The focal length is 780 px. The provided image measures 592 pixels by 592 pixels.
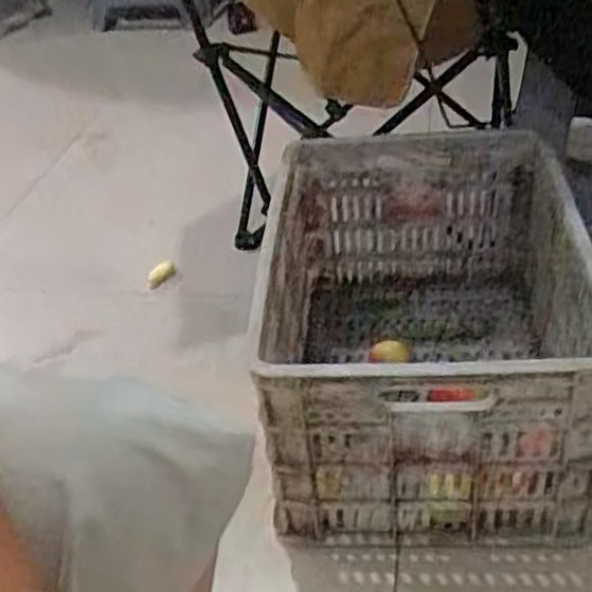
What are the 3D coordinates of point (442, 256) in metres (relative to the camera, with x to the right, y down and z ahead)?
(0.215, -0.058, 1.144)

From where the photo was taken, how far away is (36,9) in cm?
218.3

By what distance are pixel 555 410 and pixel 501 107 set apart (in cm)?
70.9

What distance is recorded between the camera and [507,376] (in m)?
0.68

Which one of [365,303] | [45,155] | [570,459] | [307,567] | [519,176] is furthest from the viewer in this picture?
[45,155]

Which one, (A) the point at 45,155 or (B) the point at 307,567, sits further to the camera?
(A) the point at 45,155

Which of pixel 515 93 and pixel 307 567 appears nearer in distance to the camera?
pixel 307 567

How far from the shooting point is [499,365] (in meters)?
0.68

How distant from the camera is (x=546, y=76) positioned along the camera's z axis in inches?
45.38

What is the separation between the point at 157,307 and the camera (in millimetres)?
1236

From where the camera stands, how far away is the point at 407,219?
1110 millimetres

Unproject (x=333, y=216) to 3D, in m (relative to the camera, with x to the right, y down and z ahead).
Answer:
(0.054, -0.115, 1.127)

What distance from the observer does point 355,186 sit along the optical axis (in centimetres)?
109.2

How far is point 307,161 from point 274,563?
1.759ft

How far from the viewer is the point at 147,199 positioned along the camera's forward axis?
147.9cm

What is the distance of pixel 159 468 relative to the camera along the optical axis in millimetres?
347

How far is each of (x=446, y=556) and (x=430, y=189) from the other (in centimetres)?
49.7

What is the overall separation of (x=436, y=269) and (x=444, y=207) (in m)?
0.10

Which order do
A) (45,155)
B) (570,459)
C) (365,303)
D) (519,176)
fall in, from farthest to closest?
(45,155)
(365,303)
(519,176)
(570,459)

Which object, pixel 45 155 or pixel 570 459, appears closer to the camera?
pixel 570 459

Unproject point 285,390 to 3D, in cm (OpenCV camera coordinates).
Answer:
(-1.0, 8.6, 71.6)

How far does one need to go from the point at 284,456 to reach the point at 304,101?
2.350ft

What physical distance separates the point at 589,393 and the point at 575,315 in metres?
0.20
